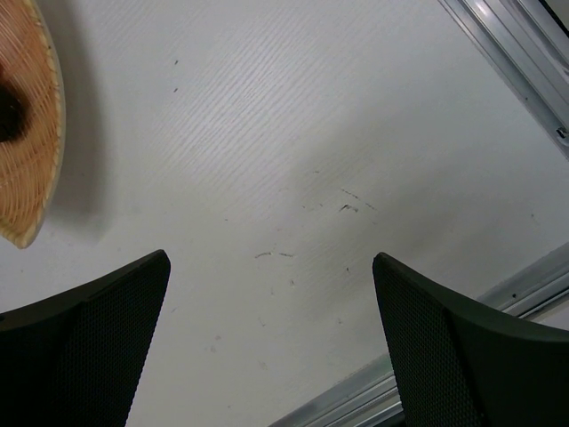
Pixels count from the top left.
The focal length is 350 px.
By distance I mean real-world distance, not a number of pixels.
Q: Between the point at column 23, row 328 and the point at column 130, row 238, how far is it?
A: Around 28.5 centimeters, point to point.
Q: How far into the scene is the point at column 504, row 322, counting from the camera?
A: It's about 7.7 centimeters away.
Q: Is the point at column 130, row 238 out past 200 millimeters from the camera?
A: Yes
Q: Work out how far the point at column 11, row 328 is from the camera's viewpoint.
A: Close to 6.6 centimeters.
